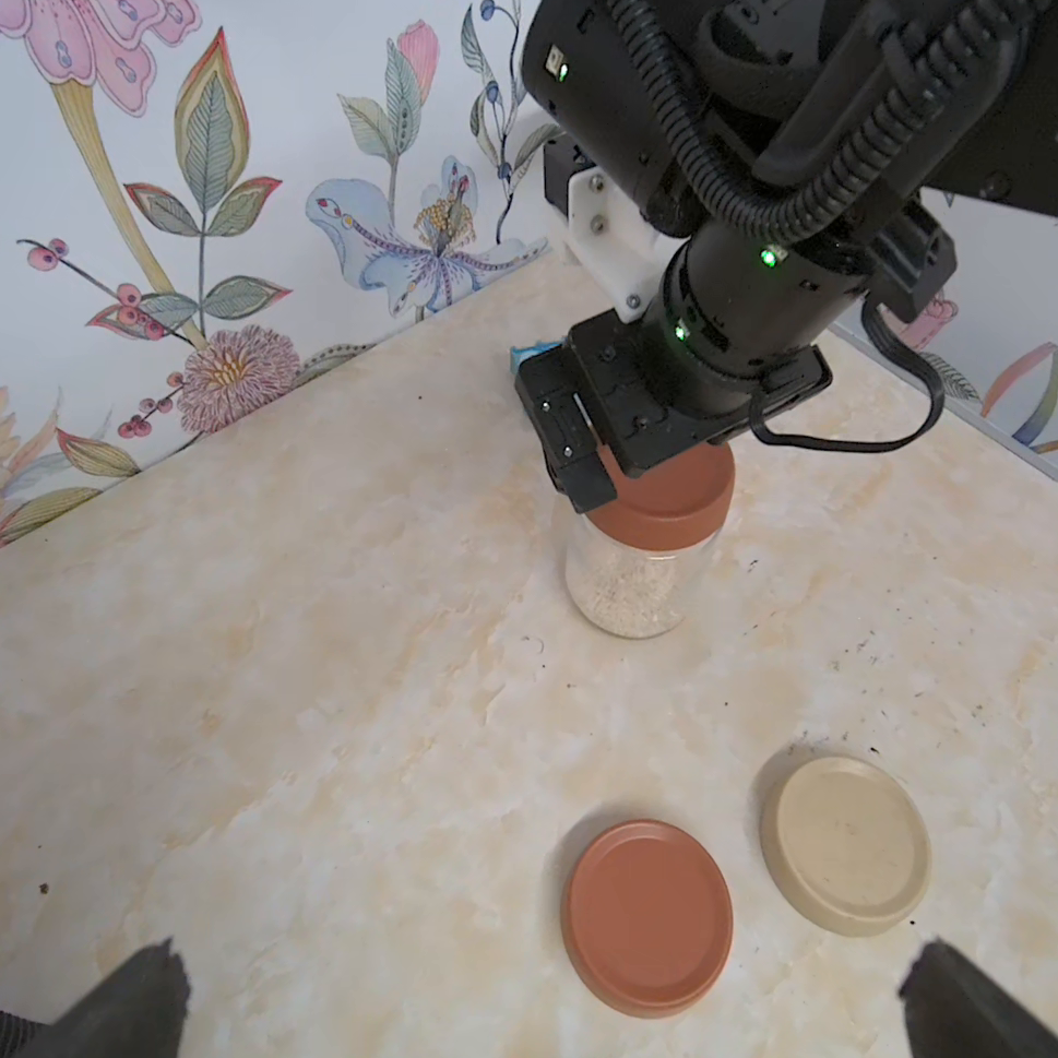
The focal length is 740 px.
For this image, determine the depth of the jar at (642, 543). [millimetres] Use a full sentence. The estimated depth of the jar at (642, 543) from the camera is 368 mm.
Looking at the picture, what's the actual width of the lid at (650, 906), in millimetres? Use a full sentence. The physical width of the lid at (650, 906) comes out to 80 mm.
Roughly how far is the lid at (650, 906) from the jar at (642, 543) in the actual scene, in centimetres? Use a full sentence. Measured point to point, the lid at (650, 906) and the jar at (642, 543) are 16.6 cm apart.
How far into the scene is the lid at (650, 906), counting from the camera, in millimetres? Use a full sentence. In this image, the depth of the lid at (650, 906) is roughly 356 mm.
